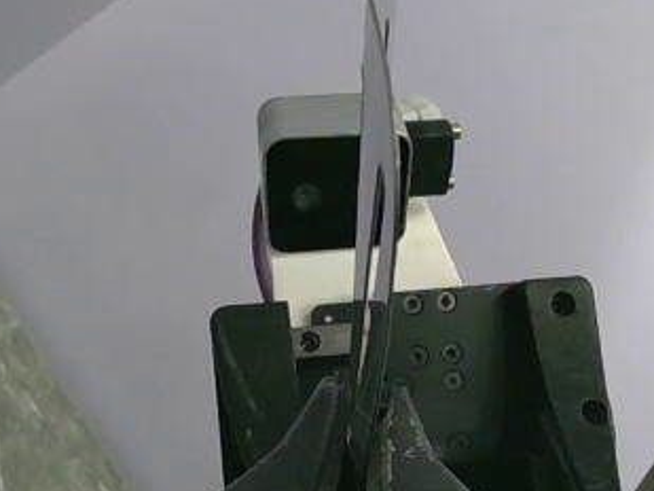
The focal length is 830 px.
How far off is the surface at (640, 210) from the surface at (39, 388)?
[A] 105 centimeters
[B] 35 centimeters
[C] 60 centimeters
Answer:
C
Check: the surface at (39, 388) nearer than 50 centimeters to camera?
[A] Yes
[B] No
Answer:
B
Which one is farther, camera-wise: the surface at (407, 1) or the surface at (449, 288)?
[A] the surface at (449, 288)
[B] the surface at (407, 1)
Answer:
B
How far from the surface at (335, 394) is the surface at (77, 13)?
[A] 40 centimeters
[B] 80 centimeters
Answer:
B
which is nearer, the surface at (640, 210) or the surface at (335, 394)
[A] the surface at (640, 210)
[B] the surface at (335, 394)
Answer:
B
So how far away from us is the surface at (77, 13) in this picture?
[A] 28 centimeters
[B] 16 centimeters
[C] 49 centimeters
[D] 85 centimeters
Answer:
D
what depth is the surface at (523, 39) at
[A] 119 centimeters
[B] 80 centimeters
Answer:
B
